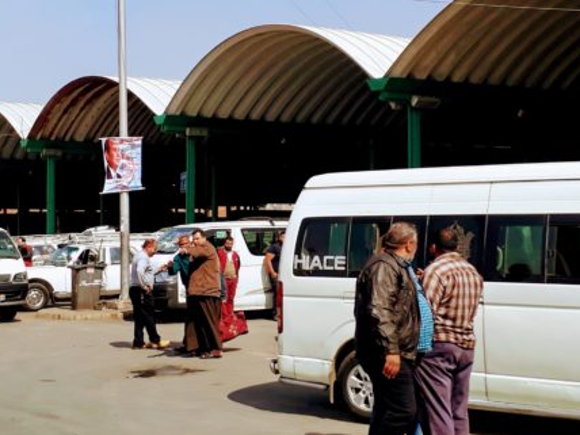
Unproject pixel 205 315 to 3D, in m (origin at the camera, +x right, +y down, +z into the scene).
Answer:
(-1.19, 1.37, 14.46)

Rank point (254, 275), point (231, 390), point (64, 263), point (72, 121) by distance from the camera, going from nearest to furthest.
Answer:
point (231, 390)
point (254, 275)
point (64, 263)
point (72, 121)

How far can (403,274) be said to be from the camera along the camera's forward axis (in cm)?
672

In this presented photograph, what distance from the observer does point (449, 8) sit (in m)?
23.4

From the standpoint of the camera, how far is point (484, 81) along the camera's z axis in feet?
89.0

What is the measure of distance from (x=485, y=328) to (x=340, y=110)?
27.6 m

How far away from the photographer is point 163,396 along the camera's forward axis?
11207mm

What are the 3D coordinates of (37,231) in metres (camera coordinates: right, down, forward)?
(-17.09, 0.90, 69.45)

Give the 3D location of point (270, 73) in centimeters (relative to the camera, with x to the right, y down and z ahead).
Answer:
(-62, -454, 3222)

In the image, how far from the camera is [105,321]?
2017 cm

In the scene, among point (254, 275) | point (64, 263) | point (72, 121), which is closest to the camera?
point (254, 275)

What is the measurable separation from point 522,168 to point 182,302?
1225 cm

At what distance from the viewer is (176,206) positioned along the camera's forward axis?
58912 mm

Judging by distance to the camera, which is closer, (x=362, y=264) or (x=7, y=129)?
(x=362, y=264)

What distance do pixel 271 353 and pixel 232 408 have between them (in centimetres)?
455

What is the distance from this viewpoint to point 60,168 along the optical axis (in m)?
55.9

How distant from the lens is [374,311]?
661cm

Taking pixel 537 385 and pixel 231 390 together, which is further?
pixel 231 390

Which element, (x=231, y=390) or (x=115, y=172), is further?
(x=115, y=172)

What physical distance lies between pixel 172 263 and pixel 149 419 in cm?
768

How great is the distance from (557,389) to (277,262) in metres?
11.5

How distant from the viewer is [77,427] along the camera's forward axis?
30.8 ft

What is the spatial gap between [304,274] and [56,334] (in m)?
9.15
